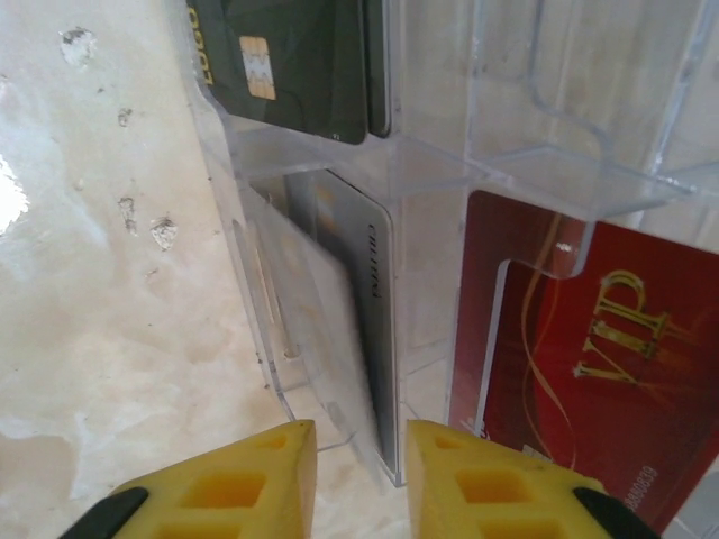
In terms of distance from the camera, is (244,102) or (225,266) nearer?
(244,102)

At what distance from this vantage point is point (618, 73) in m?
0.147

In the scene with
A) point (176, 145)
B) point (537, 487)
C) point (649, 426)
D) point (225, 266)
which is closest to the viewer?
point (537, 487)

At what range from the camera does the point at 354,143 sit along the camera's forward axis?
0.077 metres

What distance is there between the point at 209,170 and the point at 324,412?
112 mm

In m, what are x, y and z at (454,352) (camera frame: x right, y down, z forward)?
(0.026, 0.021, 0.120)

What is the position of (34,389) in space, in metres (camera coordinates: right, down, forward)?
(-0.099, 0.035, 0.133)

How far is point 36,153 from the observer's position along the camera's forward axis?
101mm

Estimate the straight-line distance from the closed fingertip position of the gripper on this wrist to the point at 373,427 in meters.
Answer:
0.033

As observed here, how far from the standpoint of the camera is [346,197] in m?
0.091

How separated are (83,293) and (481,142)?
5.01 inches

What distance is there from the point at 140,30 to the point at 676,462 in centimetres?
14.5

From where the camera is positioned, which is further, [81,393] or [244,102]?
[81,393]

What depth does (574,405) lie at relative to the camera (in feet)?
0.329

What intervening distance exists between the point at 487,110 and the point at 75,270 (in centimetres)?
12.8

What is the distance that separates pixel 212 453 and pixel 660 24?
17.9 centimetres

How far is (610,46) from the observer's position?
0.460ft

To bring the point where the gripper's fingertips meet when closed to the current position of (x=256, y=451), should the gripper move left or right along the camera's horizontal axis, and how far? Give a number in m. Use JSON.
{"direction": "left", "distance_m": 0.018}

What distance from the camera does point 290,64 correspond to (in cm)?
8.0

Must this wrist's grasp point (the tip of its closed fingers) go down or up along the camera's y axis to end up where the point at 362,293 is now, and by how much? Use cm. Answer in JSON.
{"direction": "up", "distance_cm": 3.1}

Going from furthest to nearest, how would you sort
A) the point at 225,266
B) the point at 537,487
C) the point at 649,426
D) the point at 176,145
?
the point at 225,266 > the point at 176,145 > the point at 649,426 > the point at 537,487

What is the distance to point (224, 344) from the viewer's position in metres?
0.149

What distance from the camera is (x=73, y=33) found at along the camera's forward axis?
0.092 meters

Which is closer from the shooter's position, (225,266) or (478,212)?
(478,212)

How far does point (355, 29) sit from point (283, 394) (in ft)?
0.450

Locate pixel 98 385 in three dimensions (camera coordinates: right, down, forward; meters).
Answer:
(-0.084, 0.036, 0.140)

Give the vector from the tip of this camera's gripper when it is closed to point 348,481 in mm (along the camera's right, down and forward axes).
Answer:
(-6, 69, 128)
